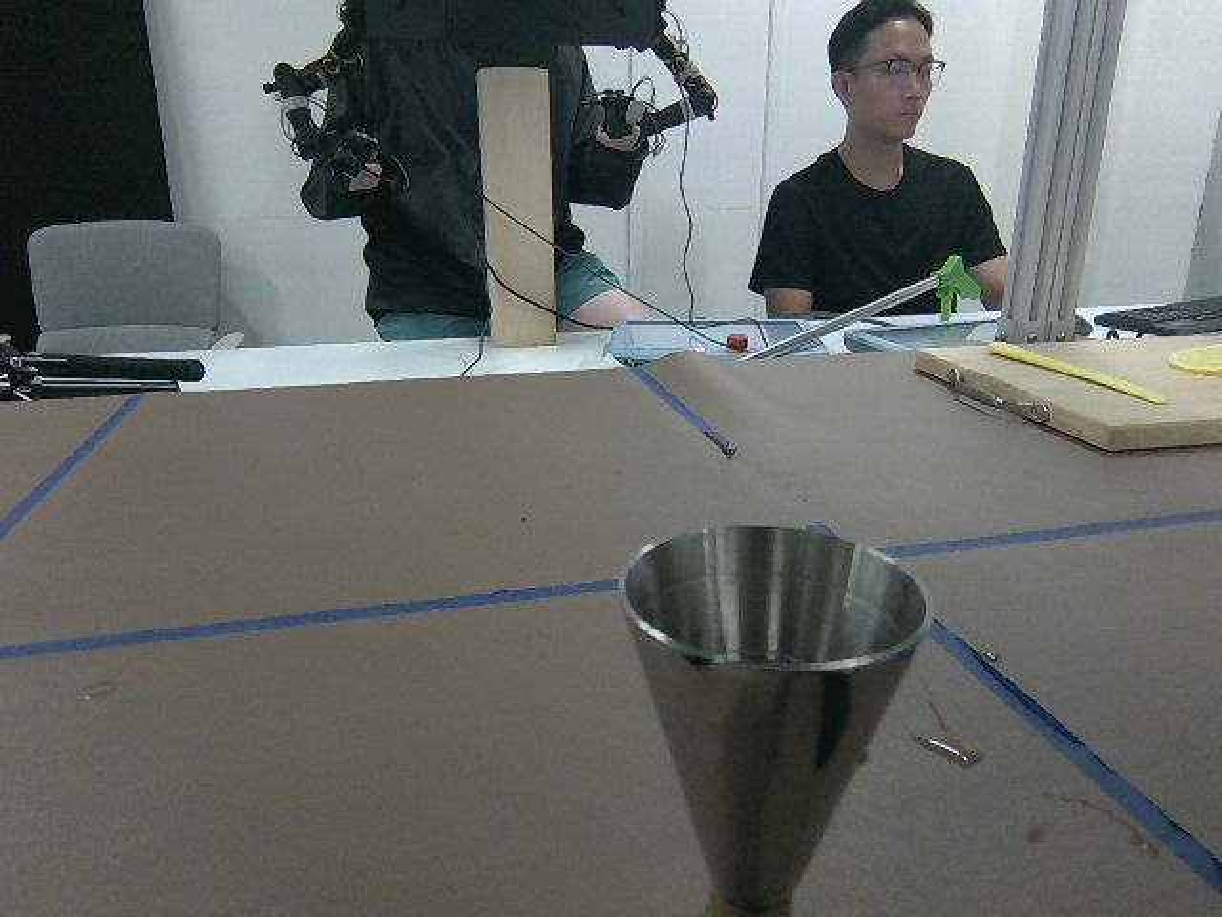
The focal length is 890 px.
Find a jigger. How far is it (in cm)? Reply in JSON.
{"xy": [774, 635], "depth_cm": 16.3}
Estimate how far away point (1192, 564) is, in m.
0.412
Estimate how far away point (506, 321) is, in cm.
135.1
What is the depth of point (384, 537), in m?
0.445
